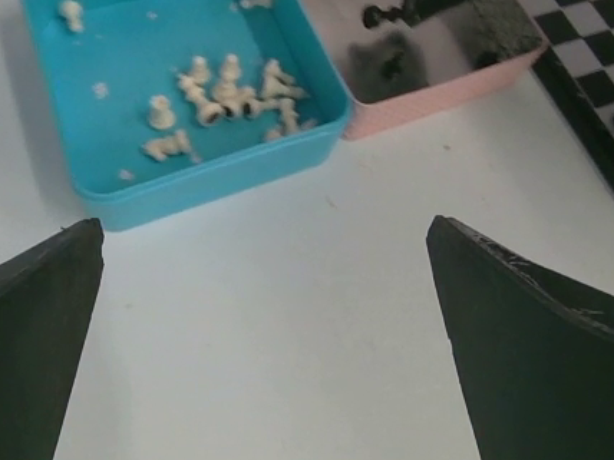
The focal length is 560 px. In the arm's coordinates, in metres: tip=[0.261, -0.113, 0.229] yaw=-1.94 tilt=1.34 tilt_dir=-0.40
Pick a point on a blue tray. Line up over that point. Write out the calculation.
Blue tray: pixel (157, 2)
Going straight down, the gripper lands at: (232, 339)
Offset right in the image ≈ -0.067 m
Offset up in the image ≈ 0.261 m
Image right, in the arm's axes = (cos(yaw), sin(yaw)) = (cos(-1.94), sin(-1.94)) = (-0.361, -0.933)
Image up, in the arm's axes = (-sin(yaw), cos(yaw)) = (0.933, -0.361)
Move = offset right · image right + offset up · image up = -0.067 · (-0.361, -0.933) + 0.261 · (0.933, -0.361) = (0.268, -0.032) m
Goal = tip + move = (0.261, -0.113) + (0.268, -0.032) = (0.529, -0.145) m
Distance to move = √(0.268² + (-0.032)²) = 0.270 m
Lined up to begin with (within 0.02 m)? 0.270 ≥ 0.02, so no
